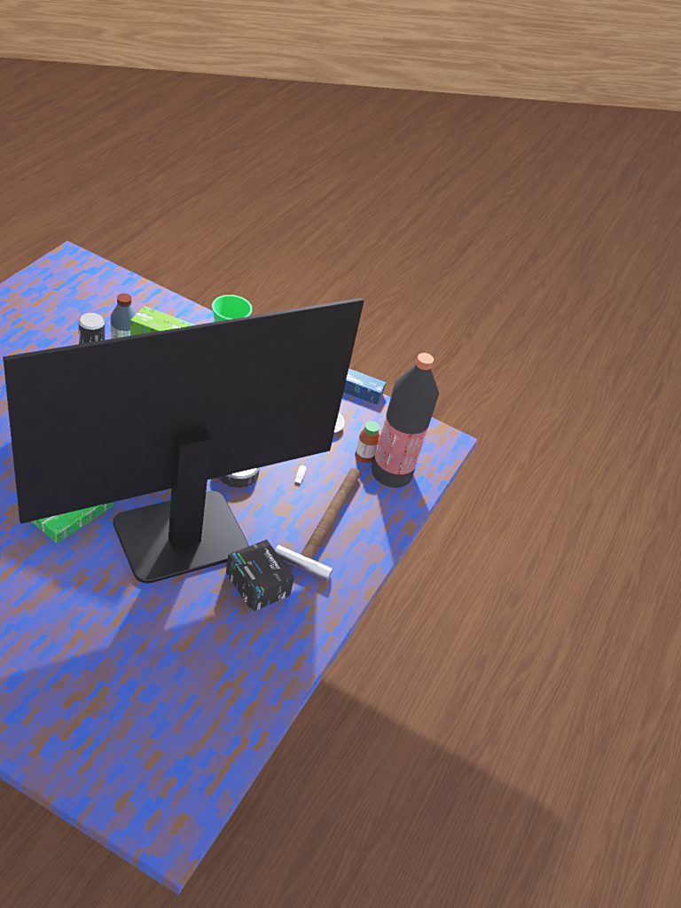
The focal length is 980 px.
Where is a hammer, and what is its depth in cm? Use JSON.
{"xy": [320, 533], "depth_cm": 185.3}
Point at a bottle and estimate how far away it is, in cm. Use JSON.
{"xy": [367, 442], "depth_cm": 200.0}
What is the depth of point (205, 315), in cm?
229.6
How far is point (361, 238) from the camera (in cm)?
390.3
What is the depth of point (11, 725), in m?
1.510
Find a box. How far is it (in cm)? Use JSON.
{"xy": [259, 575], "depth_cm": 172.1}
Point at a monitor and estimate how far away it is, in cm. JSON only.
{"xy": [176, 424], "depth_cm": 159.8}
